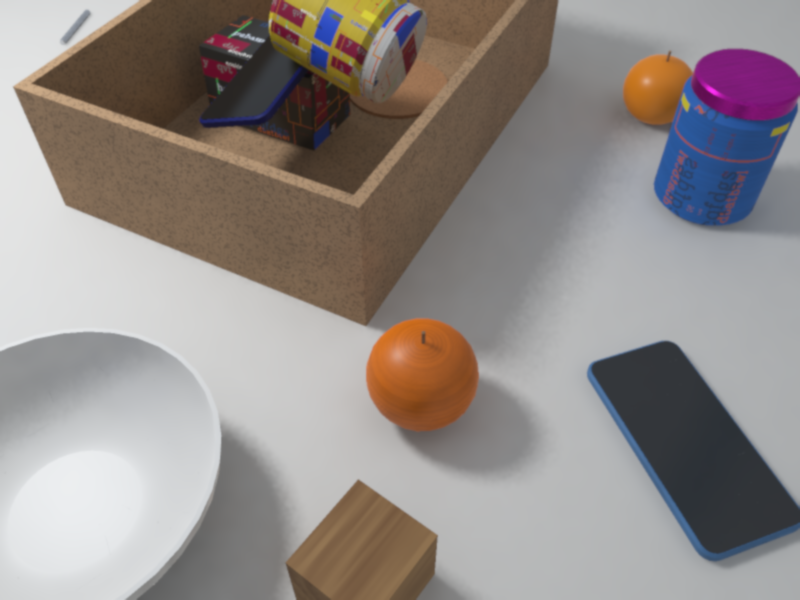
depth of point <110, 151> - 22.8 in.
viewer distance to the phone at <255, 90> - 24.6 in.
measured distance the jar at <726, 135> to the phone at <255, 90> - 14.6 in.
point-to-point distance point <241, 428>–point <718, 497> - 12.3 in.
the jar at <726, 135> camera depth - 22.8 in.
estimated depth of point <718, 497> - 18.8 in.
